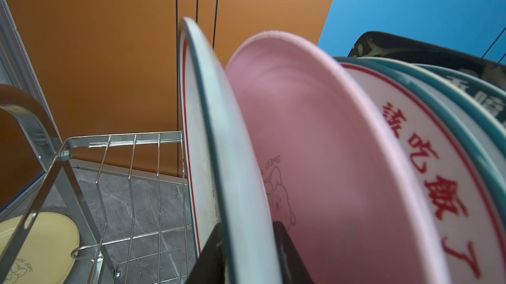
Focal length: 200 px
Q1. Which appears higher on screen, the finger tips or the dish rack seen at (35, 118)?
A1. The dish rack seen at (35, 118).

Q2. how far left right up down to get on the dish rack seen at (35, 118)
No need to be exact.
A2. 16 cm left, 2 cm up.

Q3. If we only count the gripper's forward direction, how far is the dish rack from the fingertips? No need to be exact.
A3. 7 cm.

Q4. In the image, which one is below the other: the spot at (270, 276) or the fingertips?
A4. The spot at (270, 276).

